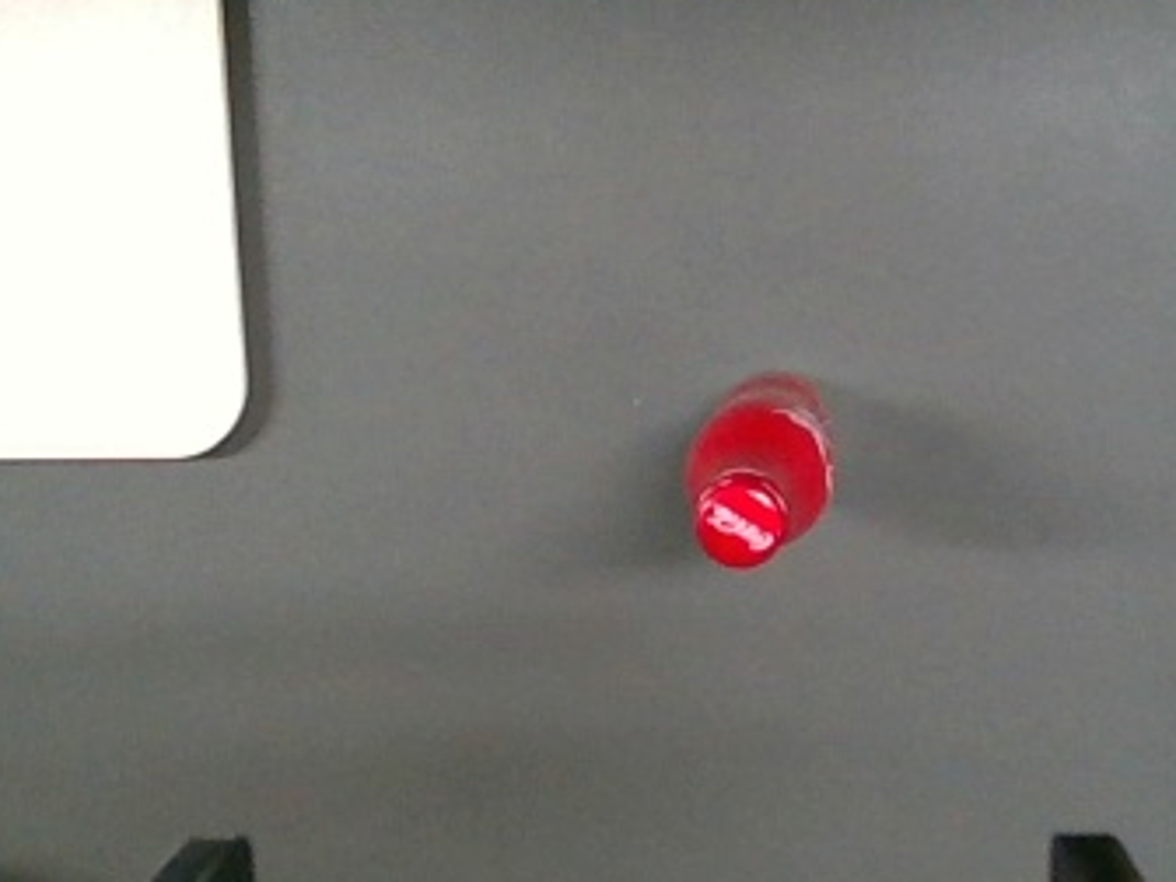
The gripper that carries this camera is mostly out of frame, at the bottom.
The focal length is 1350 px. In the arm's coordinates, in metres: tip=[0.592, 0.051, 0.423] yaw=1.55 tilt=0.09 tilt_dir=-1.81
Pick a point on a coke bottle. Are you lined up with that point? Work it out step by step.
Coke bottle: pixel (757, 474)
Spot straight below the gripper: (770, 476)
Error right in the picture ≈ -0.004 m
Error up in the picture ≈ 0.000 m
Picture right, in the arm's axes = (cos(yaw), sin(yaw)) = (cos(1.55), sin(1.55)) = (0.021, 1.000)
Picture up, in the arm's axes = (-sin(yaw), cos(yaw)) = (-1.000, 0.021)
Move = error right × picture right + error up × picture up = -0.004 × (0.021, 1.000) + 0.000 × (-1.000, 0.021) = (0.000, -0.004) m
Target = tip + move = (0.592, 0.051) + (0.000, -0.004) = (0.592, 0.047) m
Length of the move = √(0.000² + (-0.004)²) = 0.004 m
Lined up (within 0.02 m)? 0.004 < 0.02, so yes
